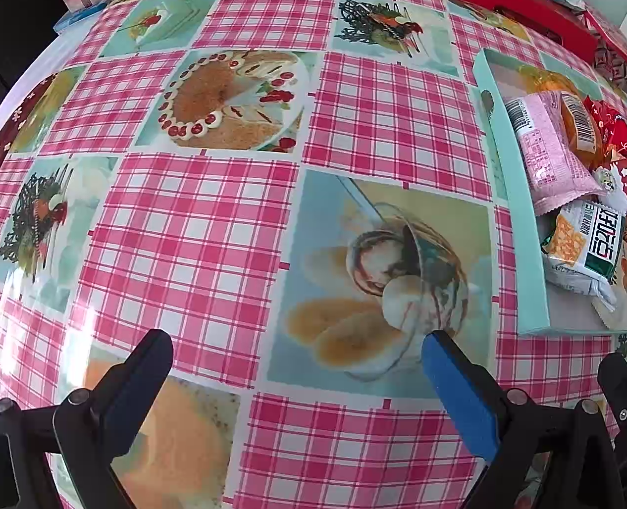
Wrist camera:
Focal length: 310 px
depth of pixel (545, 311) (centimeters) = 11.7
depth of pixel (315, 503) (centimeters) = 11.2
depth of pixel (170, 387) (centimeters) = 12.9
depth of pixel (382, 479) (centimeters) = 11.8
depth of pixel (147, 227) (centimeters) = 15.8
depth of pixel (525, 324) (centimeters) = 13.4
